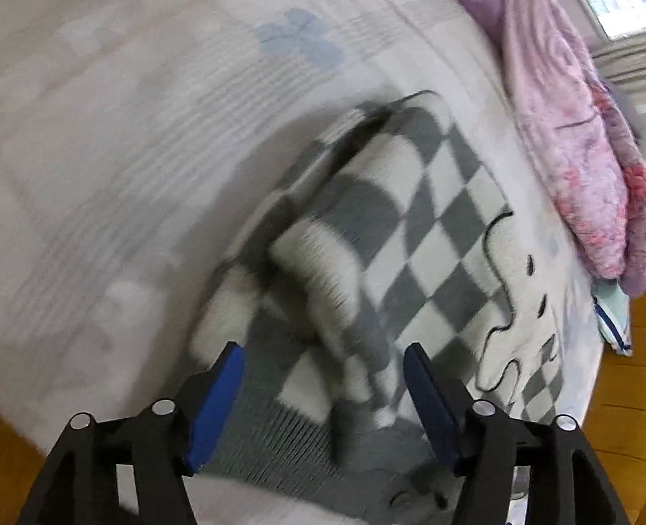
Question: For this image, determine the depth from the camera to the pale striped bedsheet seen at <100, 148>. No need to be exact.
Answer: 16cm.

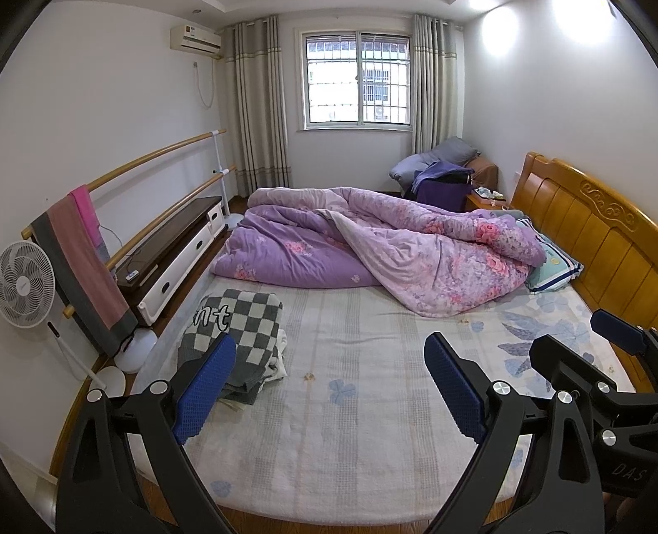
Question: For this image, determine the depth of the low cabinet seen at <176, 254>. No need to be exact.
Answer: 176cm.

